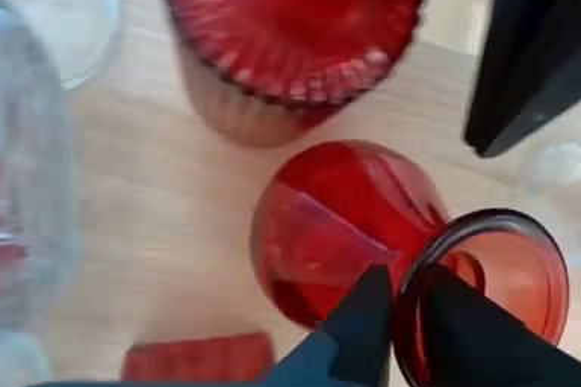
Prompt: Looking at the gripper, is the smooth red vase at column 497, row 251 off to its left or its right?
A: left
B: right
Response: B

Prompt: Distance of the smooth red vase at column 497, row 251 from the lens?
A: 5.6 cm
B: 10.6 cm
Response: B

